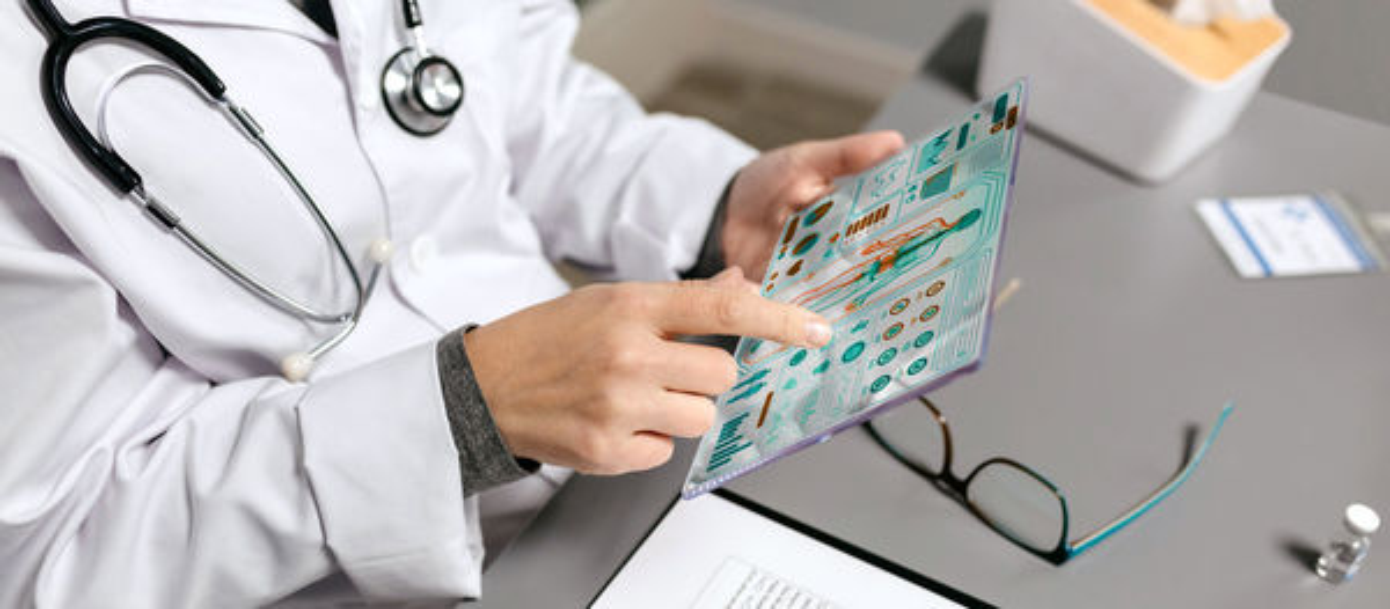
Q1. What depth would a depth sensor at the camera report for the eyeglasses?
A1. 639 millimetres.

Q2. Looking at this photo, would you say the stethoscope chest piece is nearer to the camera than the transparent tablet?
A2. No.

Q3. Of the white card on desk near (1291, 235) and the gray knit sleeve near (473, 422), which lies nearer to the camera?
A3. The gray knit sleeve.

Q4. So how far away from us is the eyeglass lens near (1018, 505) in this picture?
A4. 628 millimetres.

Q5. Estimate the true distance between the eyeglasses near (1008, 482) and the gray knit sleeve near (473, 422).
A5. 281 millimetres.

